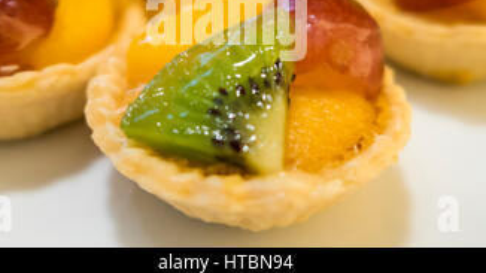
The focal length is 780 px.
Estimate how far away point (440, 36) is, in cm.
16.3
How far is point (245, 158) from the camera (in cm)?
11.9
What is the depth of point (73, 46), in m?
0.158
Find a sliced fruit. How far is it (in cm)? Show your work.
Location: (216, 105)
Opposite edges: (121, 121), (286, 96)
Size in the image = √((286 - 121)² + (121 - 96)²) = 167 px
Physical size ≈ 2.6 cm
Depth = focal length · physical size / size in the image = 780 · 2.6 / 167 = 12.1 cm
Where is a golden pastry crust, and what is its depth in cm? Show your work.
Location: (239, 188)
Opposite edges: (99, 146), (394, 161)
Size in the image = √((394 - 99)² + (161 - 146)²) = 295 px
Physical size ≈ 4.7 cm
Depth = focal length · physical size / size in the image = 780 · 4.7 / 295 = 12.4 cm
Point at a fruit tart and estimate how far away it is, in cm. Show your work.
Location: (257, 114)
Opposite edges: (99, 143), (400, 90)
Size in the image = √((400 - 99)² + (143 - 90)²) = 306 px
Physical size ≈ 4.9 cm
Depth = focal length · physical size / size in the image = 780 · 4.9 / 306 = 12.5 cm
